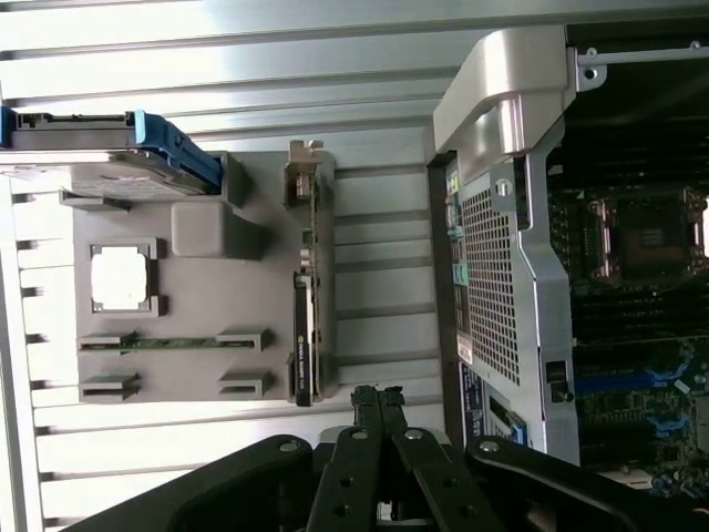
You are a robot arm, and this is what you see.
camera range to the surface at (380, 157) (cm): 37.0
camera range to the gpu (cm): 29.1
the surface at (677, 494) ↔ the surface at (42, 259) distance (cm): 57.2
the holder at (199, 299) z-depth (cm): 36.5
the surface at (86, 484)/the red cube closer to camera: not in this picture
